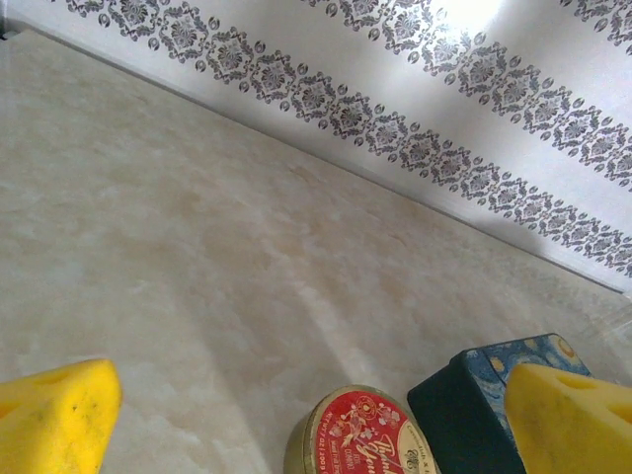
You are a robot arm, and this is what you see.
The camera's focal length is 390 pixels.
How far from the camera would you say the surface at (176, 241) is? 347 mm
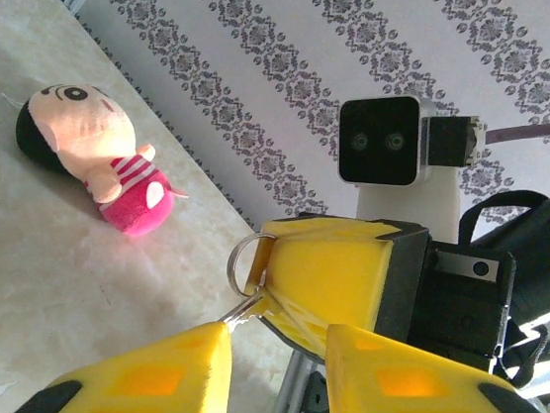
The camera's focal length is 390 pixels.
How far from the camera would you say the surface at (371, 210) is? 206 mm
